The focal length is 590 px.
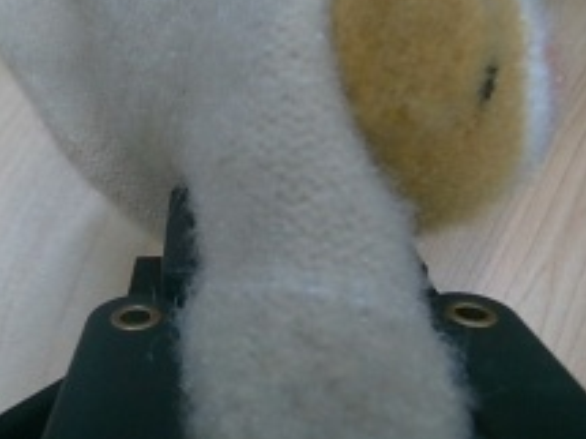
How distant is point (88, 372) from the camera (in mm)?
68

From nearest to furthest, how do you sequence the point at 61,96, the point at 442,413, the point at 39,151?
the point at 442,413, the point at 61,96, the point at 39,151

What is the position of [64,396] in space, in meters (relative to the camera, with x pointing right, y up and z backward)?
(-0.026, -0.020, -0.063)

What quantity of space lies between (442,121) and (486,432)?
0.130 ft

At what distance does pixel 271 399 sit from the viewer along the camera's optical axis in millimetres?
66

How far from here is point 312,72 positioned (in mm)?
78

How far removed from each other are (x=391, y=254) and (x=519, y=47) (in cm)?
3.3

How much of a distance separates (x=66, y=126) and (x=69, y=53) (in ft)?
0.05

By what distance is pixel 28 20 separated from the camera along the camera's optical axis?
0.11 m

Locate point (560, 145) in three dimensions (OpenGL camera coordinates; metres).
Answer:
(0.093, 0.026, -0.221)

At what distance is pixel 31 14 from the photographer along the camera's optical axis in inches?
4.21

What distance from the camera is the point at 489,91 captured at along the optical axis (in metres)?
0.08

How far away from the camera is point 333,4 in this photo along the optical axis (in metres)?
0.08

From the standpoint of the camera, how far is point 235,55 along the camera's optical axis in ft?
0.27

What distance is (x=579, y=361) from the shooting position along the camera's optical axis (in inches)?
7.50

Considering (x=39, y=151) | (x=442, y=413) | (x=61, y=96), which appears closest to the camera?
(x=442, y=413)

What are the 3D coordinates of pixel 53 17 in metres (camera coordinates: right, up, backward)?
(-0.045, 0.038, -0.108)

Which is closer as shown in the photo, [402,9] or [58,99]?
[402,9]

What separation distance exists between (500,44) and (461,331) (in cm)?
3.8

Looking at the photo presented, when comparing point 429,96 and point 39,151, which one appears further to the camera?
point 39,151

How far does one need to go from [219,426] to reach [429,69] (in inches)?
2.05

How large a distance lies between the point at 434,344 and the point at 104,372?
4.0cm

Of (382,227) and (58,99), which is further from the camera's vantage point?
(58,99)
